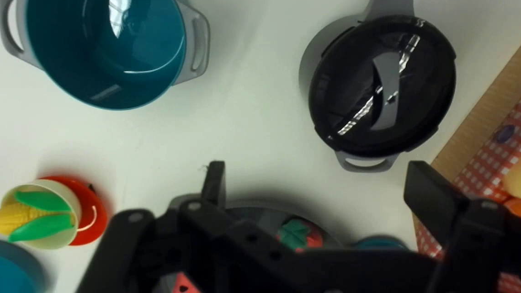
### Tell me how wide the lid at [383, 83] is.
0.111 m

### Check which of the blue pot at [114, 37] and the lid at [383, 83] is farther from the camera.
the blue pot

